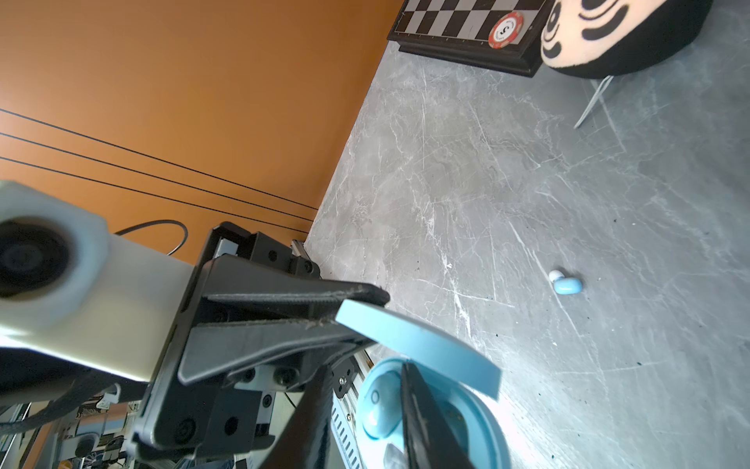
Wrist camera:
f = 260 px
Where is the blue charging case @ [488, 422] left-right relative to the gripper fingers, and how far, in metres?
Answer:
Right: 0.038 metres
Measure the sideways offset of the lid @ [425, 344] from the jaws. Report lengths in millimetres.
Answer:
Right: 16 millimetres
